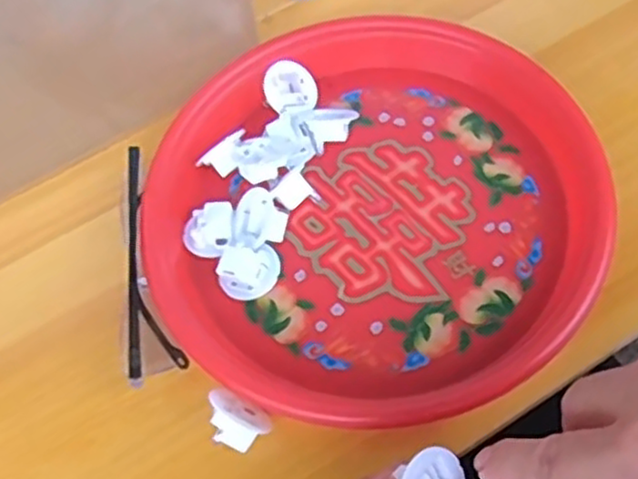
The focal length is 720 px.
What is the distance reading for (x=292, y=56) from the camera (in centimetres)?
43.0

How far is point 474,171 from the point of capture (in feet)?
1.318

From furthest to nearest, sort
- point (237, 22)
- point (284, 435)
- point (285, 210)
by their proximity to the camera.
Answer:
point (237, 22) > point (285, 210) > point (284, 435)

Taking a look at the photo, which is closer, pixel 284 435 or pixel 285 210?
pixel 284 435

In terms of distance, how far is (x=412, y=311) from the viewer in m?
0.367

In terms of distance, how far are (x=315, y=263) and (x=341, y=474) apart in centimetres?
11.0

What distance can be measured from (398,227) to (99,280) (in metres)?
0.165

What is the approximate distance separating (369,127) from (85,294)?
0.184 m

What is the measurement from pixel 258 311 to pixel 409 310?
0.078 metres

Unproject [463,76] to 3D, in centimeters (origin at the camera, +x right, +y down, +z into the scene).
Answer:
(8.5, -9.5, 42.0)

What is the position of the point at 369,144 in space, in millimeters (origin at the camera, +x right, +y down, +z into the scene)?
(30, -55, 418)

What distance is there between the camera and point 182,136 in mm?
413

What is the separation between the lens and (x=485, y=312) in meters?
0.362

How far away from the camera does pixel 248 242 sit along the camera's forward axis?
38.4 cm

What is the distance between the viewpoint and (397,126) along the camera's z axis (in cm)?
42.4

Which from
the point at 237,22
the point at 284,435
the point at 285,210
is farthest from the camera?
the point at 237,22

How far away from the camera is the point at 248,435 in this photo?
33.1 cm

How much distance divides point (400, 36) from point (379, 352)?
0.189 m

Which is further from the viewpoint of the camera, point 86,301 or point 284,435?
point 86,301

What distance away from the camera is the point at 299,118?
414mm

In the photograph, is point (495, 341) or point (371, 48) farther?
point (371, 48)

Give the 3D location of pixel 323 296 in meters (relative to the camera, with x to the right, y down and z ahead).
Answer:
(0.003, 0.030, 0.378)

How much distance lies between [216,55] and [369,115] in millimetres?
100
